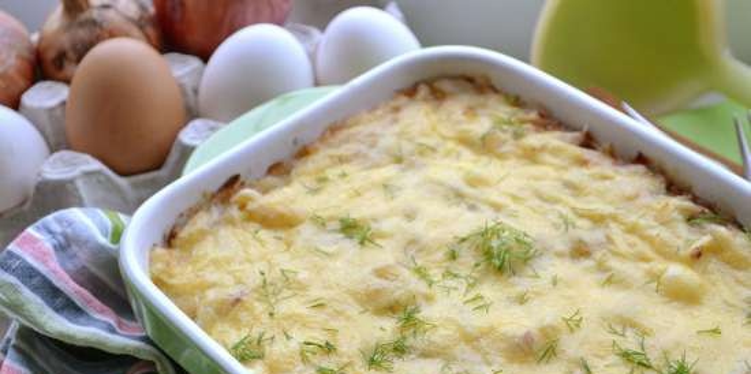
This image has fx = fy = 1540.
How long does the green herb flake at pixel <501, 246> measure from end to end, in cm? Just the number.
2.4
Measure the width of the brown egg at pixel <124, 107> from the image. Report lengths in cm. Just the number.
4.5
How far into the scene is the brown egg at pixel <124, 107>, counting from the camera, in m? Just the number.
0.584
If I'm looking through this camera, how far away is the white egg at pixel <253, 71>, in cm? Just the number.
60.9
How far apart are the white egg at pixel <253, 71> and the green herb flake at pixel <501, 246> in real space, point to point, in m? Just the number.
0.159
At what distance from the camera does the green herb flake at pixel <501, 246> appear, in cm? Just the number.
49.4
